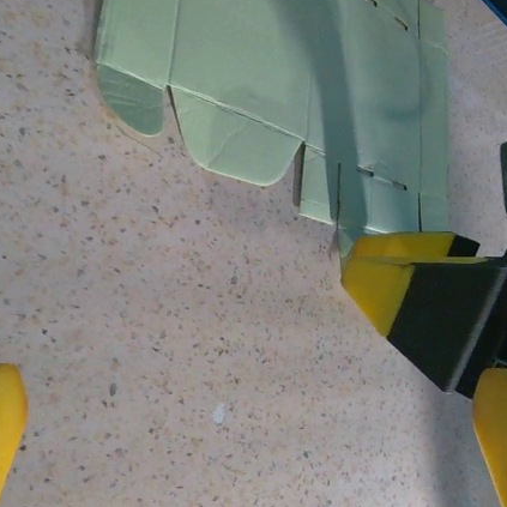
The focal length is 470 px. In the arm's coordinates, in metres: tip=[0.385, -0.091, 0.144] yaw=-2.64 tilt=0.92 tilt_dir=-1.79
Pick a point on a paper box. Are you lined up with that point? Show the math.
Paper box: pixel (253, 54)
Spot straight below the gripper: (40, 344)
Gap right in the image: about 0.111 m
Gap up in the image: about 0.167 m
Image right, in the arm's axes = (cos(yaw), sin(yaw)) = (cos(-2.64), sin(-2.64)) = (-0.877, -0.481)
Image up, in the arm's axes = (-sin(yaw), cos(yaw)) = (0.481, -0.877)
Move = gap right * image right + gap up * image up = 0.111 * (-0.877, -0.481) + 0.167 * (0.481, -0.877) = (-0.017, -0.200) m
Goal = tip + move = (0.385, -0.091) + (-0.017, -0.200) = (0.368, -0.291) m
Distance to move = sqrt((-0.017)^2 + (-0.200)^2) = 0.201 m
Lined up (within 0.02 m)? 0.201 >= 0.02, so no
